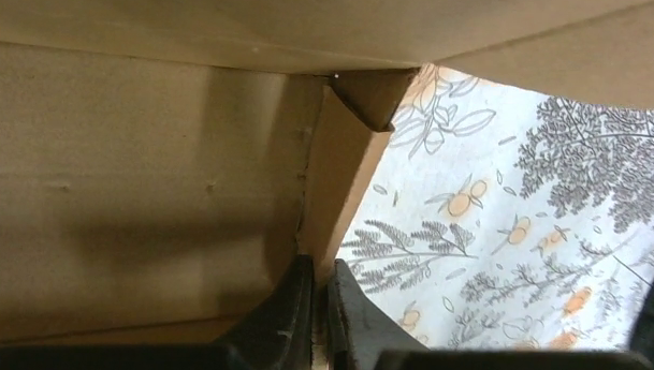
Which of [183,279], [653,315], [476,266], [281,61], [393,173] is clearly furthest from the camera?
[653,315]

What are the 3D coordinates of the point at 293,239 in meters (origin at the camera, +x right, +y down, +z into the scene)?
(-0.012, 0.020, 0.168)

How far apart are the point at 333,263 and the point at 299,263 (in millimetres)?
10

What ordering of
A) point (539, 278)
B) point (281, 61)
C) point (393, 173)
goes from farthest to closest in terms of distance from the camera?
point (539, 278), point (393, 173), point (281, 61)

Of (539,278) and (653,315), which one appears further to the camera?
(653,315)

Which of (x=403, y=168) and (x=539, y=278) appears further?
(x=539, y=278)

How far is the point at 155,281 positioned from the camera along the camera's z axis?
5.97 inches

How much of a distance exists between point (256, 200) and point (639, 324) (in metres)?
0.313

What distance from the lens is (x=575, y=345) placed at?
1.003ft

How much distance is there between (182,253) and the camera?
15.2 cm

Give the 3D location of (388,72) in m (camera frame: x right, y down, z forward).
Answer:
(0.016, -0.030, 0.126)

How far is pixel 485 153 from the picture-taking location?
19.4cm

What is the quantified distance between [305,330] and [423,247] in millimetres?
124

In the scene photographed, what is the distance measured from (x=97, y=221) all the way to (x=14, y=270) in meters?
0.027

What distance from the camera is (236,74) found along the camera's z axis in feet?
0.452

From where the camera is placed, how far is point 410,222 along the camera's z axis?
0.192 metres

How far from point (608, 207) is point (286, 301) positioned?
0.219 meters

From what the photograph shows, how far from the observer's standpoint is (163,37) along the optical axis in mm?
112

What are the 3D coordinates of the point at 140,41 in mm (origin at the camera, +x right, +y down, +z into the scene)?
(-46, -35, 115)

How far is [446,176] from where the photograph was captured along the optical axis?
0.190m

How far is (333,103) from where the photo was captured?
14.1 centimetres

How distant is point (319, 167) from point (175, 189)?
45mm

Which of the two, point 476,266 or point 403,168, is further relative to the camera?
point 476,266
